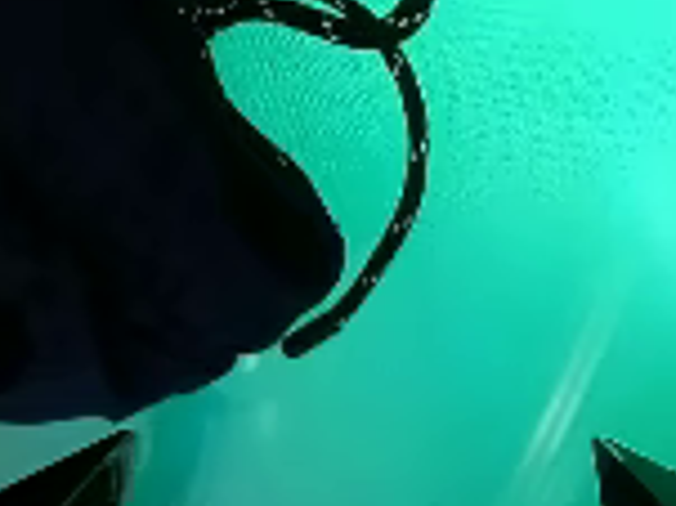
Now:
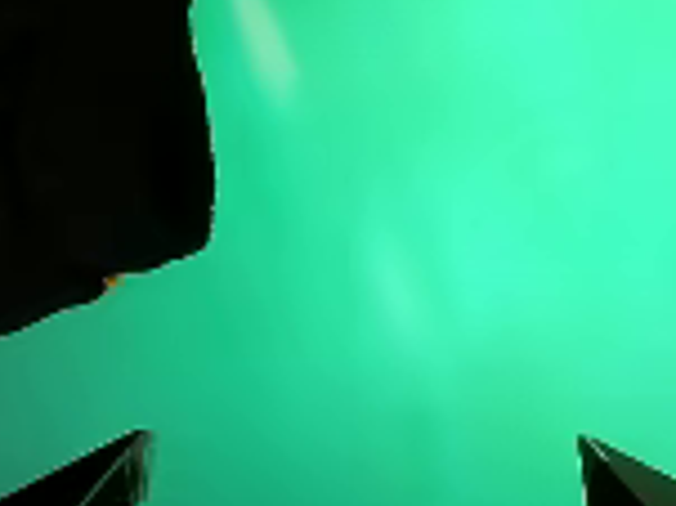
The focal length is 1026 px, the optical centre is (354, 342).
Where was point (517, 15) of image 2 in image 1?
out of view
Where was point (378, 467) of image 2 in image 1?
[567, 462]
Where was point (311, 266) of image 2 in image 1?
[454, 165]
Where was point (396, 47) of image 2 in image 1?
out of view
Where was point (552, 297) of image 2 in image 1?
out of view
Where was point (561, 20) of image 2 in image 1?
out of view
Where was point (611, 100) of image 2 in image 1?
out of view
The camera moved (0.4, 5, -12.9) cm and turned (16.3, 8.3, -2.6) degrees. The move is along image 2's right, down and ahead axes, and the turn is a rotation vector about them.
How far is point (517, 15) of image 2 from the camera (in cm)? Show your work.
In image 1: out of view, so can't triangulate
Estimated depth ≈ 30.3 cm
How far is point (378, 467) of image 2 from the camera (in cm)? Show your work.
In image 1: (567, 462)
Lens distortion: small
Without the rotation = (567, 462) rotated by (-16.3, -8.3, 2.6) degrees = (412, 779)
Shift in y = 779 - 467 = 312 px
Pixels from centre = 779 - 342 = 437 px
Depth = (focal length · move down - pixels from centre · move ahead) / shift = (1026 · 5 - 437 · (-12.9)) / 312 = (5130 - (-5637.3)) / 312 = 10767.3 / 312 = 34.5 cm
